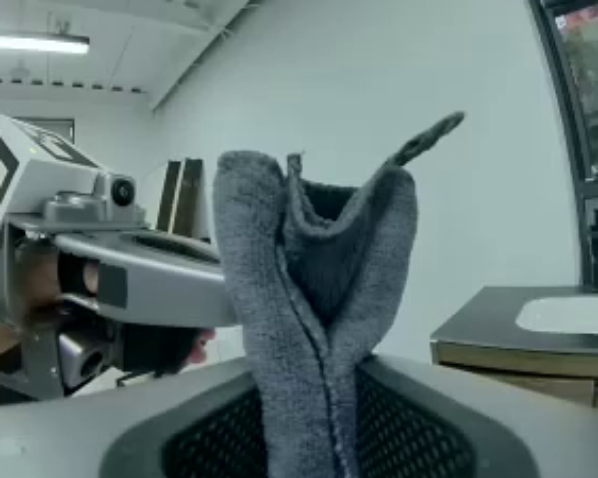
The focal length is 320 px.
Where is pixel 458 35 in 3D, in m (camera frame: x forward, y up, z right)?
(1.079, 0.850, 0.666)

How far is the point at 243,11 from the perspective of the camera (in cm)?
225.4

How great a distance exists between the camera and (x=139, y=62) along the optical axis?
3008mm

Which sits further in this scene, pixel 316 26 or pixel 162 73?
pixel 162 73

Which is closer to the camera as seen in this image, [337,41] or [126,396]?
[126,396]

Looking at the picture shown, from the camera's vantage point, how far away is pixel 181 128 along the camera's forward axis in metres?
3.38

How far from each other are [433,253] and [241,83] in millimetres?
1979

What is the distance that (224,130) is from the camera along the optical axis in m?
2.64

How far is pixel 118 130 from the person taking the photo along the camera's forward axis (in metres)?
3.64

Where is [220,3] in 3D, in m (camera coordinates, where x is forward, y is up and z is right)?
(2.172, 1.893, -0.683)

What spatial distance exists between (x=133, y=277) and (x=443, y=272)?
4.529ft

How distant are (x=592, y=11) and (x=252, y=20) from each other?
7.457 ft

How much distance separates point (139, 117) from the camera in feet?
12.37

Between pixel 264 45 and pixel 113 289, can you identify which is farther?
pixel 264 45

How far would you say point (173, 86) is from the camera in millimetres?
3358

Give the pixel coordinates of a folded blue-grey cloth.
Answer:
(299,266)

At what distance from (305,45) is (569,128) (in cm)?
154.7

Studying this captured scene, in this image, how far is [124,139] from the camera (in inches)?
144.60
